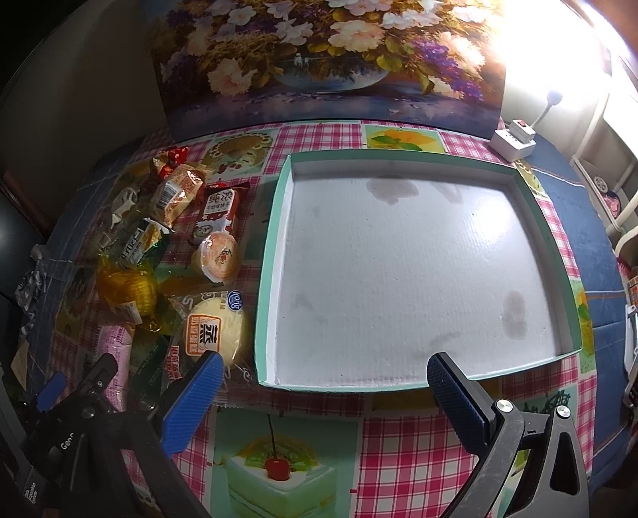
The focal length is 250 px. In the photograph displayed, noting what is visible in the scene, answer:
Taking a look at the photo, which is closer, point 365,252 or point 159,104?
point 365,252

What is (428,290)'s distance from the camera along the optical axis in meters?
0.193

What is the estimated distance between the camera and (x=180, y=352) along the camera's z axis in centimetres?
14.4

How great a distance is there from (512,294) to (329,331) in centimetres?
17.9

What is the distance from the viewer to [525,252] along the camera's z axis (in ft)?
0.652

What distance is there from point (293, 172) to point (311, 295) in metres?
0.145

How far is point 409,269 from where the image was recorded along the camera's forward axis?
0.666 ft

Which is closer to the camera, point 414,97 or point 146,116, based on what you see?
point 414,97

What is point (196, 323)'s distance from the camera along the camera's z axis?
15.6 centimetres

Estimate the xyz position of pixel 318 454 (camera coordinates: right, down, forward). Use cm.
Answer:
(-0.3, 12.9, 14.8)

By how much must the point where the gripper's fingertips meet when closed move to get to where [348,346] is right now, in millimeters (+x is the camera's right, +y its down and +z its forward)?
(18, 14, 52)

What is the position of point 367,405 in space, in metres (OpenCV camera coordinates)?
(0.033, 0.093, 0.163)

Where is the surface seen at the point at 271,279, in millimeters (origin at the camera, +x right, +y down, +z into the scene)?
(-41, 0, 192)

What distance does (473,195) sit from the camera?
0.235 metres

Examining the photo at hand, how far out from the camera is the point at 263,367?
0.521 feet

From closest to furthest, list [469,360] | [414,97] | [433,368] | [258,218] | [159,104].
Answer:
[433,368] → [469,360] → [258,218] → [414,97] → [159,104]

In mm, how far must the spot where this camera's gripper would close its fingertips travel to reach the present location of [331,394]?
63

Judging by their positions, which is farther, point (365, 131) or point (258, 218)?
point (365, 131)

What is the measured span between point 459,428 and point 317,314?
141 millimetres

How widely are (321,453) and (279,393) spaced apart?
5.7 cm

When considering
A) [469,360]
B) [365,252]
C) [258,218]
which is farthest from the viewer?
[258,218]

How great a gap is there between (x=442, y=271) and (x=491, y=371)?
0.326 ft

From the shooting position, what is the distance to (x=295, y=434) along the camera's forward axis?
157mm

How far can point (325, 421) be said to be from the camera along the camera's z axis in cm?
16.0

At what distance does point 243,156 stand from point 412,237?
251 mm

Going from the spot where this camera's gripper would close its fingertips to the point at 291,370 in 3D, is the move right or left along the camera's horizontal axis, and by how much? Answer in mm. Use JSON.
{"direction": "left", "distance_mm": 25}

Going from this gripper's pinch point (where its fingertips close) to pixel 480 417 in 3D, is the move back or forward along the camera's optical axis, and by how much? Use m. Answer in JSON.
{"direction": "back", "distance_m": 0.071}
